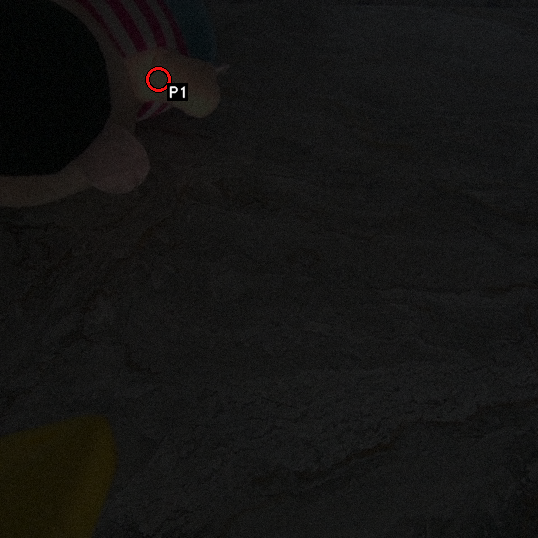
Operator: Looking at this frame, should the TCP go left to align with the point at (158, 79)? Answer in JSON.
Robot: {"value": true}
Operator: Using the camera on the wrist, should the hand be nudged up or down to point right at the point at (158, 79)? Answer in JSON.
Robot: {"value": "up"}
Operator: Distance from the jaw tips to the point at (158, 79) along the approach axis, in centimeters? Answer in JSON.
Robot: {"value_cm": 16.4}
